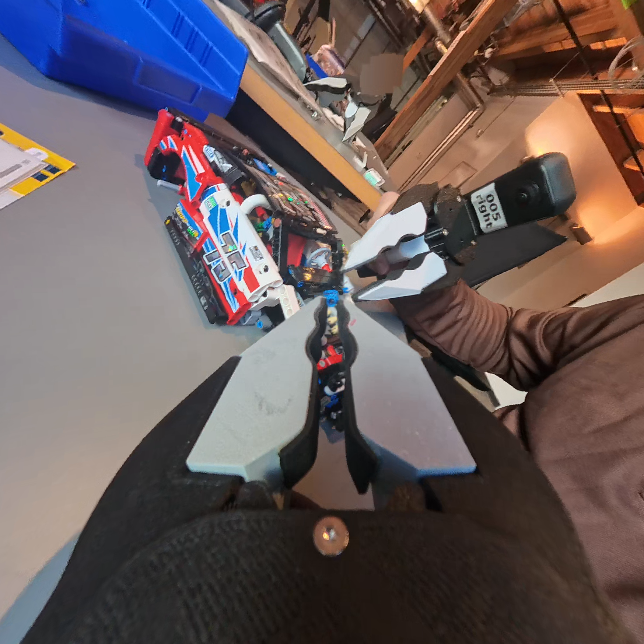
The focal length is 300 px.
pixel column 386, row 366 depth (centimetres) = 9.0
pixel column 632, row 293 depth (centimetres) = 228.8
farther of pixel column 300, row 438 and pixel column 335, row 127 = pixel column 335, row 127
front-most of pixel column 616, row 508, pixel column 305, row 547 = pixel column 305, row 547
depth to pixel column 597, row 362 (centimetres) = 29.7
